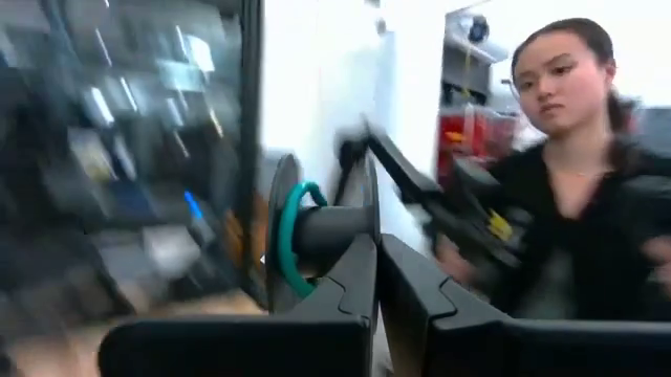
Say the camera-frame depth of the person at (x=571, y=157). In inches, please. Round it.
26 in
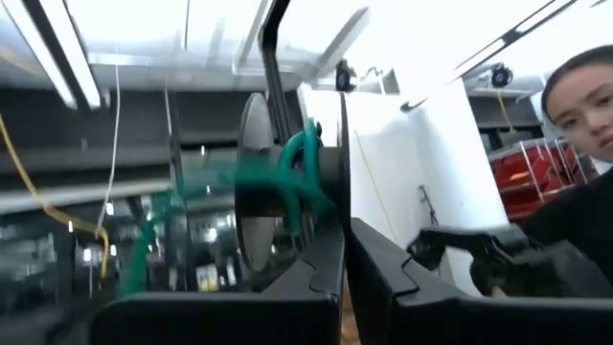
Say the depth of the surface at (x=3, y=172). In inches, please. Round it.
107 in
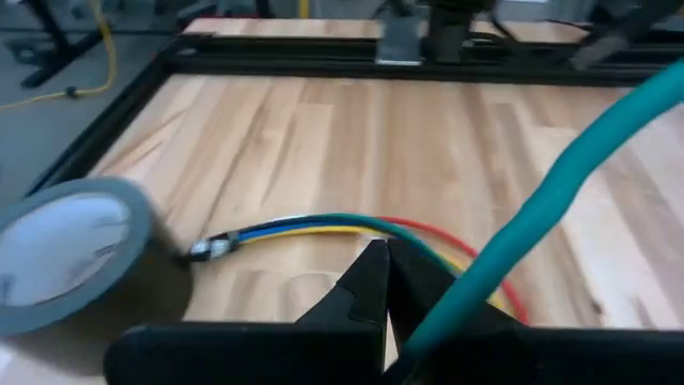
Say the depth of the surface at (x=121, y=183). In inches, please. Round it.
9 in
